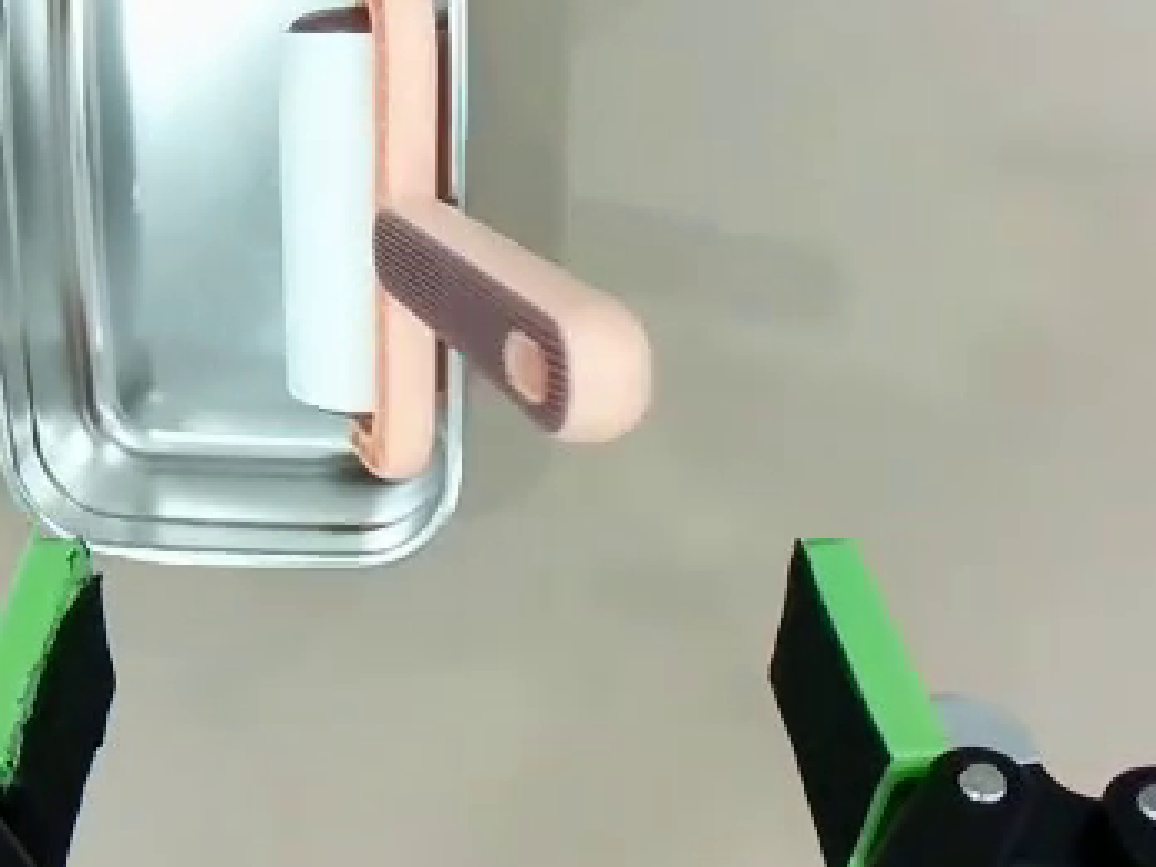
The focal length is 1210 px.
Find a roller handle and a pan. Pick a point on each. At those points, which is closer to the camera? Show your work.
Roller handle: pixel (496, 323), depth ≈ 21.7 cm
Pan: pixel (28, 247), depth ≈ 32.7 cm
Depths: 21.7 < 32.7
Answer: roller handle
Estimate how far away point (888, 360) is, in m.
0.35
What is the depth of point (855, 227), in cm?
34.4
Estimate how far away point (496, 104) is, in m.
0.34
